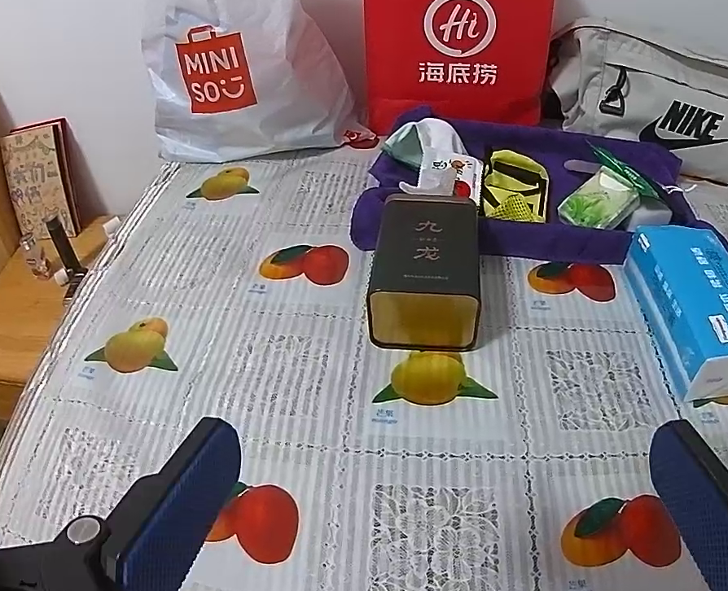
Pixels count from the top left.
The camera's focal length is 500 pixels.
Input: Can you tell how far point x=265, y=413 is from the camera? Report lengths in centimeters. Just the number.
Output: 34.6
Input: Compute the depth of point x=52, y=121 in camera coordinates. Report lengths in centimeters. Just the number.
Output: 72.9
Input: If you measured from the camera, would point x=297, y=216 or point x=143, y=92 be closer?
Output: point x=297, y=216
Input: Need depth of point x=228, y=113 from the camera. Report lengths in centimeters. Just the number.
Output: 53.0
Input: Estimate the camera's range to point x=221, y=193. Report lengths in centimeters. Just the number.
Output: 55.2
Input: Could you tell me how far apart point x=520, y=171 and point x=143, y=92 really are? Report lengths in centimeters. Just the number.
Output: 60.1
